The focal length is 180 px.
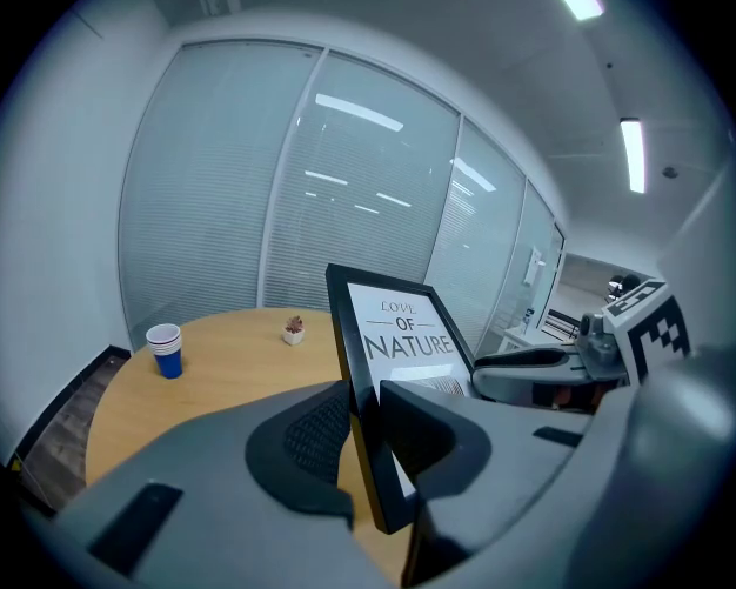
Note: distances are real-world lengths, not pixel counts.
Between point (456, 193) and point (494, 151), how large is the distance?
693 mm

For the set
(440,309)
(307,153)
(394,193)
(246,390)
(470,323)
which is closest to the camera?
(440,309)

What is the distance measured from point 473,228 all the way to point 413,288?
146.0 cm

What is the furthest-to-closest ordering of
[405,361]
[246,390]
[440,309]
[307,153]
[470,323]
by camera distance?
1. [470,323]
2. [307,153]
3. [246,390]
4. [440,309]
5. [405,361]

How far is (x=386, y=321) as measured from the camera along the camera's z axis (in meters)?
0.146

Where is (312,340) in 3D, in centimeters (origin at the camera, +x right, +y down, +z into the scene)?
(-18.8, 15.5, 57.2)

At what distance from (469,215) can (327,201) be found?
42.77 inches

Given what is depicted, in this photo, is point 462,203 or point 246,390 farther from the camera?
point 462,203

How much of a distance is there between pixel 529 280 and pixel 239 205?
9.777 ft

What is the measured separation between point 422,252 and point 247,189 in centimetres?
114.4

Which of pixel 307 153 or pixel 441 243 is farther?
pixel 441 243

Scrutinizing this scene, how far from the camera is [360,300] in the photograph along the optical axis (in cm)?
14.6

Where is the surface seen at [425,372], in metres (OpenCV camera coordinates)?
(0.047, 0.064, 0.135)

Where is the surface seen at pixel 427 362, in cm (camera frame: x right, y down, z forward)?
(5.0, 5.8, 14.1)

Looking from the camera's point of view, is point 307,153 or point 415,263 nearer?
point 307,153

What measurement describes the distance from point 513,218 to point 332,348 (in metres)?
2.023

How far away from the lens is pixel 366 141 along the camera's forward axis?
846 mm

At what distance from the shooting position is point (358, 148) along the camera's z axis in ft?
2.785

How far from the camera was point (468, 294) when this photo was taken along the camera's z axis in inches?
58.50

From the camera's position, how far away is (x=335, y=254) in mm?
1022

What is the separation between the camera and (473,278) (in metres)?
1.446

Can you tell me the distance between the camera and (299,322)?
0.521m

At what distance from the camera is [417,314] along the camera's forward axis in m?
0.169
